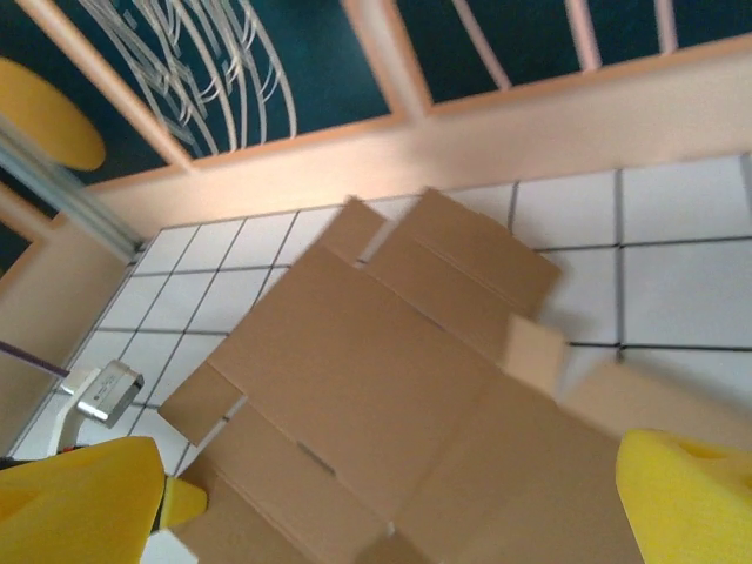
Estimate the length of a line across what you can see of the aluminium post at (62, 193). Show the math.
Real span ≈ 6.0 cm
Opposite edges: (51, 207), (75, 178)
Span in the image = √((75 - 51)² + (207 - 178)²) = 38 px
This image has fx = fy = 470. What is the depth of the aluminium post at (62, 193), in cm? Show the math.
Depth = focal length × real span / span in the image = 470 × 6.0 / 38 = 74.2 cm
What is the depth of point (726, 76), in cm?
36.2
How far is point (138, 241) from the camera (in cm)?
84.1
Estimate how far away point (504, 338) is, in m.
0.378
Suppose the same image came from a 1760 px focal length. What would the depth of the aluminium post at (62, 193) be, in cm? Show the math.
Depth = focal length × real span / span in the image = 1760 × 6.0 / 38 = 277.9 cm
